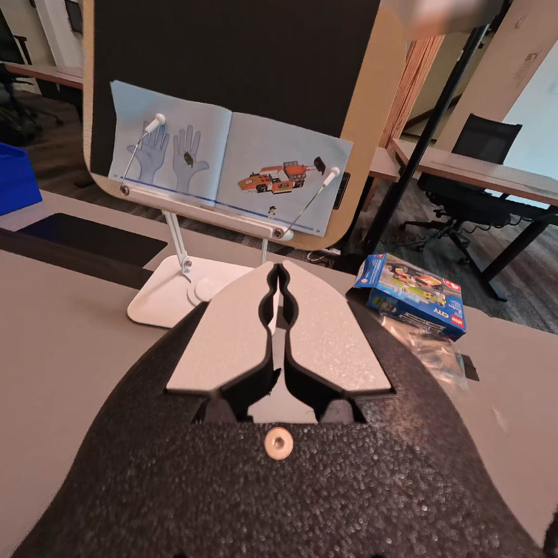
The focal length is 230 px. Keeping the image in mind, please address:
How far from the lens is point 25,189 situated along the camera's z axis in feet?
1.590

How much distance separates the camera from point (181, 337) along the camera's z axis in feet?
0.260

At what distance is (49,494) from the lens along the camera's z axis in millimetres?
206

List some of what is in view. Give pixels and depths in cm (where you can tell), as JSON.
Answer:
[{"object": "blue box", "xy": [413, 305], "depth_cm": 40.7}, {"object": "clear bag", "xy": [434, 350]}, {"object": "book stand", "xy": [193, 302]}, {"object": "instruction booklet", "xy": [229, 169], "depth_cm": 26.5}]

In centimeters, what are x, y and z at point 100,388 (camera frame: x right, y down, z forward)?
(-20.8, 12.8, 27.3)

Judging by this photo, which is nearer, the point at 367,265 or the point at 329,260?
the point at 367,265

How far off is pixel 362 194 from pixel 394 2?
1.634m

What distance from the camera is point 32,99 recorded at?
3506mm

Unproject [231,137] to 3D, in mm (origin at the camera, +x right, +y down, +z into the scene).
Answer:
(-53, -156, 258)

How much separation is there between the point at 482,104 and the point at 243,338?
5.640 meters

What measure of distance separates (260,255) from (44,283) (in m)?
0.364

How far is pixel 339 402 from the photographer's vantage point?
0.198 feet

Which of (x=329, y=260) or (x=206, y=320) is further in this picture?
(x=329, y=260)

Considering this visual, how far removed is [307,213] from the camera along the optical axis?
0.269 metres

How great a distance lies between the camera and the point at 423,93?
4.804 meters

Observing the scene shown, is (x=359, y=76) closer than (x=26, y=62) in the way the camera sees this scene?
Yes

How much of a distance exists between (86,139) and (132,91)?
3.38 inches

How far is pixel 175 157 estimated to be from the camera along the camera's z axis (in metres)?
0.270
